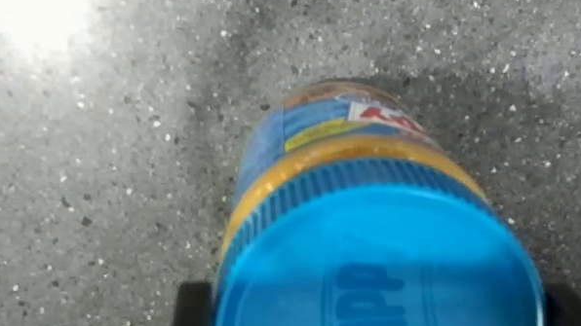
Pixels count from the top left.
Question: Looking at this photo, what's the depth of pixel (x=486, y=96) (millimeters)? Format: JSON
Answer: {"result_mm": 277}

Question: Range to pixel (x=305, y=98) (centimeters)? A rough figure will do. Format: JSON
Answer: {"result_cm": 24}

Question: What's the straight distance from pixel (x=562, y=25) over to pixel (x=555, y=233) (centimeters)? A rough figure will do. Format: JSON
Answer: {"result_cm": 8}

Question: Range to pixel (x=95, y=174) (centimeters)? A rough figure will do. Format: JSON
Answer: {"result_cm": 28}

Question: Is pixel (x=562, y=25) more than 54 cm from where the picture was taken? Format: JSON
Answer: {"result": false}

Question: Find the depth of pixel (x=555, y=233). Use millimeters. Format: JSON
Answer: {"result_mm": 290}

